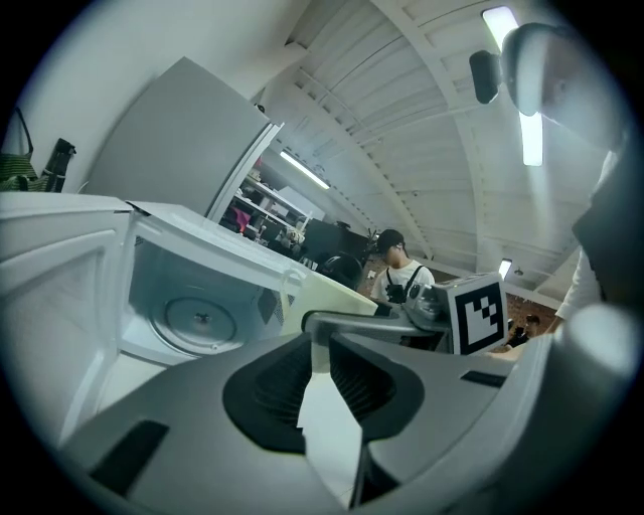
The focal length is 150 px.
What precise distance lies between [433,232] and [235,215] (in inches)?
169.78

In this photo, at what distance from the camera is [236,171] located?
1.667 feet

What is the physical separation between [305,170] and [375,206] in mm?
2072

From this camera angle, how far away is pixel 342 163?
111.35 inches

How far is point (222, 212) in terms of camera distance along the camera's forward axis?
20.55 inches

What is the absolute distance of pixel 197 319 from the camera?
28.6cm

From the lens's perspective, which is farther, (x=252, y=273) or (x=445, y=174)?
(x=445, y=174)

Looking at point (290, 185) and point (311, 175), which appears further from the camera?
point (290, 185)

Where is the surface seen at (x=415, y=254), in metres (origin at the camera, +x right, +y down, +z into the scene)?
(2.867, -0.001, 4.344)

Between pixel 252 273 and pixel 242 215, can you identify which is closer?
pixel 252 273

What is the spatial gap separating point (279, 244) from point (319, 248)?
0.781 metres

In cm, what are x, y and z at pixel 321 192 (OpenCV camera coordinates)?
(-7.6, -180.6, 416.6)

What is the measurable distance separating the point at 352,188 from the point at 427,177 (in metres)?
1.864

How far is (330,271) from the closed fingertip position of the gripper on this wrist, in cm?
87.0

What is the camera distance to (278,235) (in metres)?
2.183

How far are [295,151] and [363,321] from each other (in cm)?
400.0

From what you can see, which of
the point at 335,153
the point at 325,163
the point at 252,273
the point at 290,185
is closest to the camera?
the point at 252,273

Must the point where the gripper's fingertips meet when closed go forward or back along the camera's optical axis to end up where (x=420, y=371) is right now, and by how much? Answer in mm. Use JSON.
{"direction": "back", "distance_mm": 63}

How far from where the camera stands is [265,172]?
3500mm

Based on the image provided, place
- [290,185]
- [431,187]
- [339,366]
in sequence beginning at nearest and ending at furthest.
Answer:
[339,366] → [431,187] → [290,185]

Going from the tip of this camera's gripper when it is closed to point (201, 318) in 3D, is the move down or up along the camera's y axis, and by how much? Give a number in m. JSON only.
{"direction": "down", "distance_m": 0.104}

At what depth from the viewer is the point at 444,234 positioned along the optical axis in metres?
3.189

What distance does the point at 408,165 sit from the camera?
2.060m

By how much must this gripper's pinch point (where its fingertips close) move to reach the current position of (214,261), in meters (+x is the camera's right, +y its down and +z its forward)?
(-0.160, -0.045, 0.073)

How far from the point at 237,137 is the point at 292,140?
10.094 feet

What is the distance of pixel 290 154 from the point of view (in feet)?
8.493

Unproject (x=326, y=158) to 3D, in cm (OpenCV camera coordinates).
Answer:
(5.1, -208.3, 292.4)
